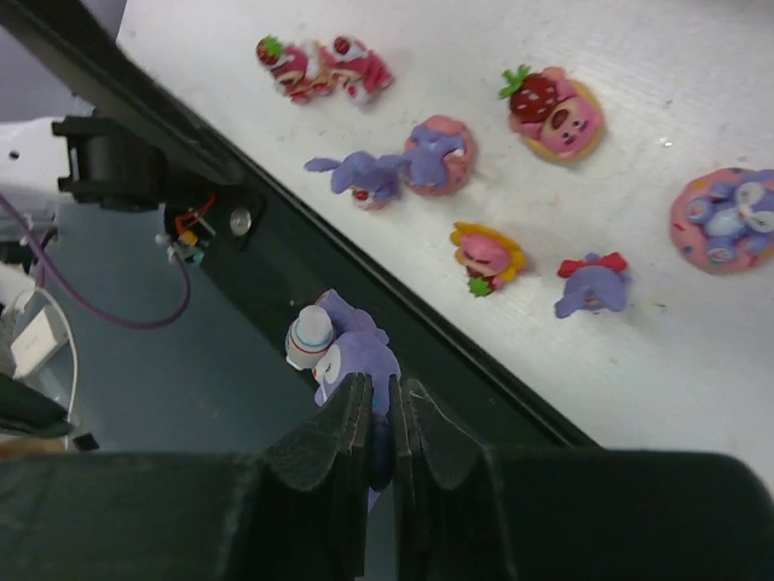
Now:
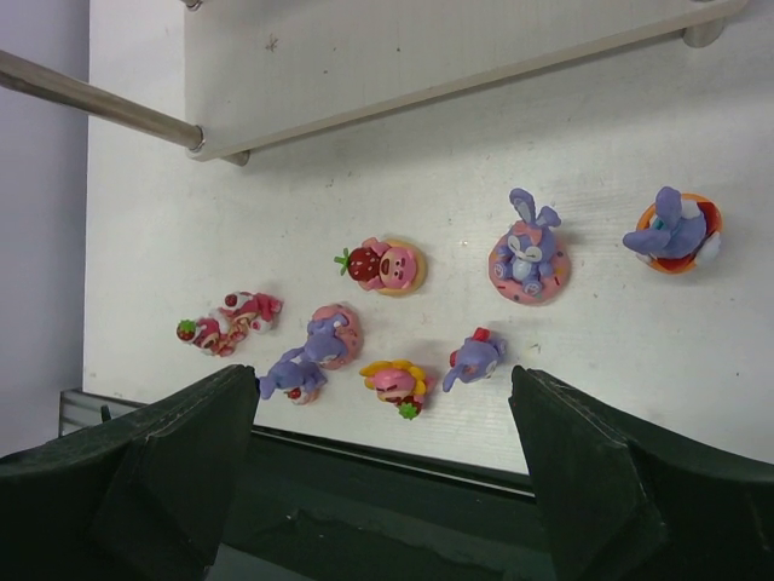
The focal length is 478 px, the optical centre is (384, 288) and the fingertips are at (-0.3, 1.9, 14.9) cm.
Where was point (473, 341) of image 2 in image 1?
[604, 266]
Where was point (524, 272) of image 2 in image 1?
[723, 230]
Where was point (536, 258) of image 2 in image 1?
[763, 227]
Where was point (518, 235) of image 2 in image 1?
[768, 189]
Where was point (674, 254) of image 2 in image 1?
out of view
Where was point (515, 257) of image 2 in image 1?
[732, 207]
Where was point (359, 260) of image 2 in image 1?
[535, 93]
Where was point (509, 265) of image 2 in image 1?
[712, 211]
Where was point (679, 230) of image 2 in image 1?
out of view
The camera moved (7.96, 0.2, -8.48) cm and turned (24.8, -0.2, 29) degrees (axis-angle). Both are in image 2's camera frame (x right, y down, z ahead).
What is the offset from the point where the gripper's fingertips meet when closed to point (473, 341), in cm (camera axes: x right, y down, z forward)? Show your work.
Match in image 1: (604, 266)
Lens distortion: small
Corrected for the turn = (604, 266) rotated by (-24.8, 0.2, -29) degrees = (624, 361)
Parallax in x = 624 − 473 = 151 px
Pixels from centre = 624 − 384 = 240 px
Depth = (focal length × move right − pixels from centre × move ahead) / parallax = (478 × 7.96 − 240 × (-8.48)) / 151 = (3804.88 − (-2035.2)) / 151 = 5840.08 / 151 = 38.7 cm
Right of the camera = (x − centre x) × depth / focal length = (473 − 384) × 38.7 / 478 = 7.2 cm
Down from the camera = (y − centre y) × depth / focal length = (341 − 288) × 38.7 / 478 = 4.3 cm
Offset = (right, down, depth) − fingertips = (7.2, 4.3, 38.7) − (-0.3, 1.9, 14.9) = (7.5, 2.4, 23.8) cm
Would the fingertips close on that exact spot? no
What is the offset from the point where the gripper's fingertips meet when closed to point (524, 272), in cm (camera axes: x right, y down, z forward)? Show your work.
Match in image 1: (723, 230)
Lens distortion: small
Corrected for the turn = (723, 230) rotated by (-24.8, 0.2, -29) degrees = (696, 275)
Parallax in x = 696 − 524 = 172 px
Pixels from centre = 696 − 384 = 312 px
Depth = (focal length × move right − pixels from centre × move ahead) / parallax = (478 × 7.96 − 312 × (-8.48)) / 172 = (3804.88 − (-2645.76)) / 172 = 6450.64 / 172 = 37.5 cm
Right of the camera = (x − centre x) × depth / focal length = (524 − 384) × 37.5 / 478 = 11.0 cm
Down from the camera = (y − centre y) × depth / focal length = (272 − 288) × 37.5 / 478 = -1.3 cm
Offset = (right, down, depth) − fingertips = (11.0, -1.3, 37.5) − (-0.3, 1.9, 14.9) = (11.3, -3.2, 22.6) cm
Would the fingertips close on that exact spot? no
